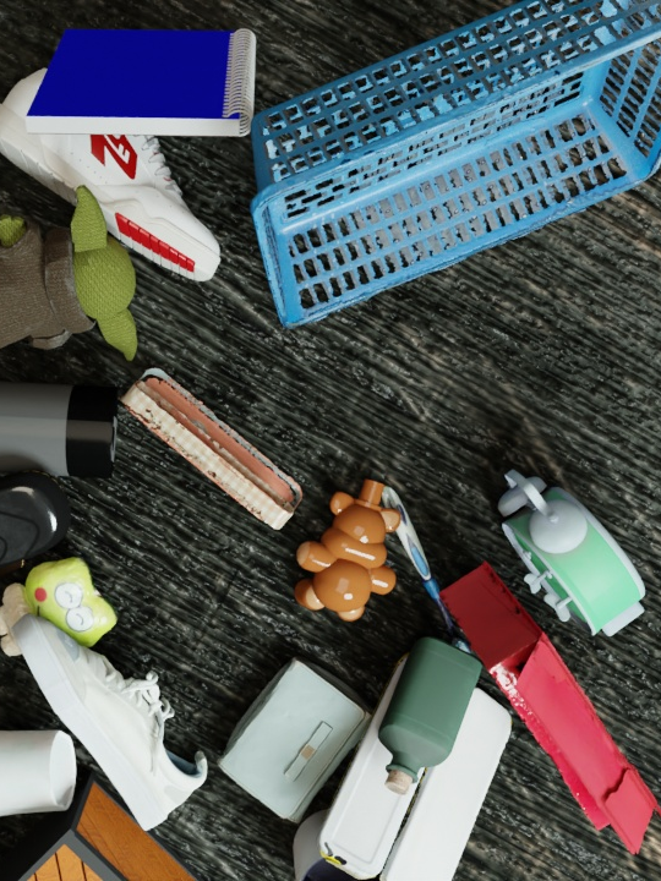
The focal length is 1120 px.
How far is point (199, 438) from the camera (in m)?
0.99
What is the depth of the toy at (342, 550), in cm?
102.4
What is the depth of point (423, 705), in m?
0.94
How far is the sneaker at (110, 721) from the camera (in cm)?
101.4
